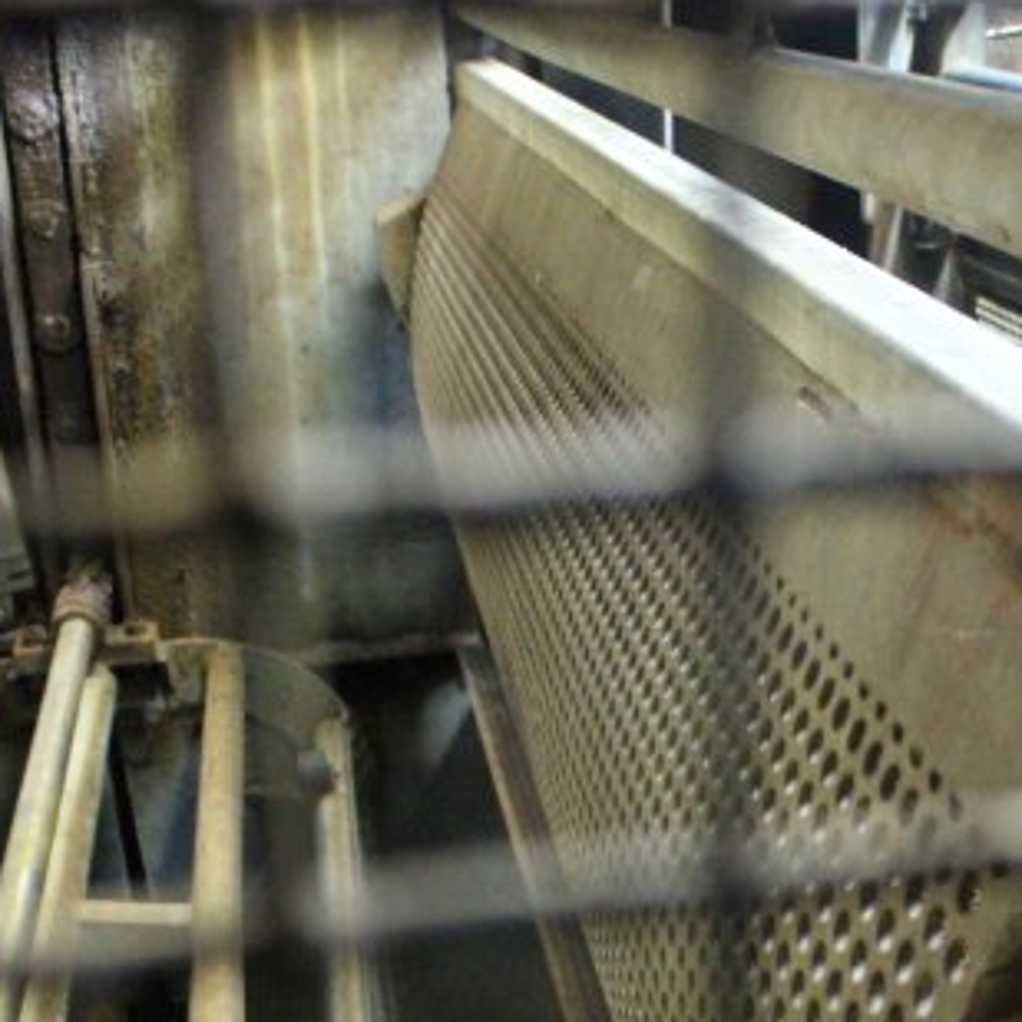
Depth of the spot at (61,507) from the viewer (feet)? Approx. 4.9 feet.
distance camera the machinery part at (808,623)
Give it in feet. Approx. 7.1 feet.
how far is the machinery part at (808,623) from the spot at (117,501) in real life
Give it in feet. Approx. 2.6 feet.
